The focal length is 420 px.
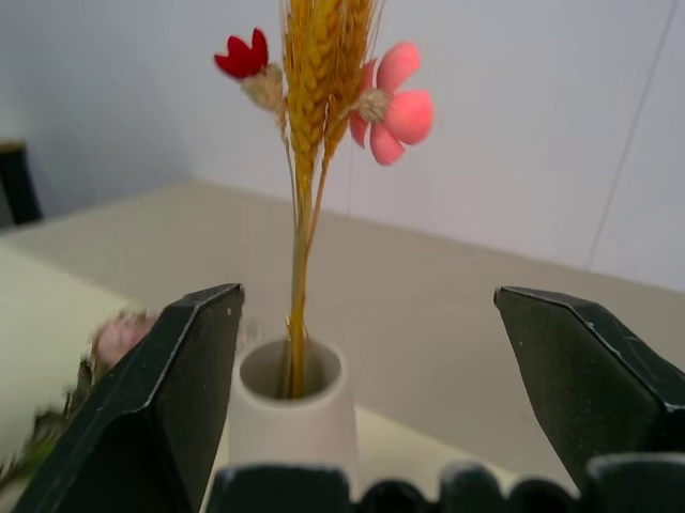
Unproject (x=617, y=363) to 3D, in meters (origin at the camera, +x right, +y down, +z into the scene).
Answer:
(0.043, 0.017, 0.064)

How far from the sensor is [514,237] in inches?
25.04

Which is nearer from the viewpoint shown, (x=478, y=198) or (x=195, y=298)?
(x=195, y=298)

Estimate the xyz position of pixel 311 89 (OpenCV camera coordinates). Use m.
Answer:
(-0.009, -0.058, 0.147)

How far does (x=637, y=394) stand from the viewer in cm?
6.1

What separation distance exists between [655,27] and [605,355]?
57.8cm

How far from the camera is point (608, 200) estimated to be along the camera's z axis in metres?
0.556

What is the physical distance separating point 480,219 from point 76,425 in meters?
0.652

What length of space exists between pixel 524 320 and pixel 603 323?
0.020 metres

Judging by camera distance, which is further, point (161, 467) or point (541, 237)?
point (541, 237)

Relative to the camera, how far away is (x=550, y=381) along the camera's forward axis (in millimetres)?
81

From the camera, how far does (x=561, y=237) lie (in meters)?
0.603

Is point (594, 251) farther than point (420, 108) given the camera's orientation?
Yes

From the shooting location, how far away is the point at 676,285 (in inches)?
21.80

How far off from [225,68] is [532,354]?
13.8 cm

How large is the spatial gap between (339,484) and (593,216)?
63.3 centimetres

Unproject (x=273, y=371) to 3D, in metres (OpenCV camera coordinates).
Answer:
(-0.033, 0.060, 0.219)

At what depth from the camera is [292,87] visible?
0.500ft

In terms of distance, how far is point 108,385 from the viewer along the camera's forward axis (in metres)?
0.060

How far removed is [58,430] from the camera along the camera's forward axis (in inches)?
12.03

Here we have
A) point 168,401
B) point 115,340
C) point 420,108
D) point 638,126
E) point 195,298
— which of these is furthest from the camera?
point 638,126

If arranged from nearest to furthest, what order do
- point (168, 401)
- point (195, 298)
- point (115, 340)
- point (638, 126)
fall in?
point (168, 401), point (195, 298), point (115, 340), point (638, 126)
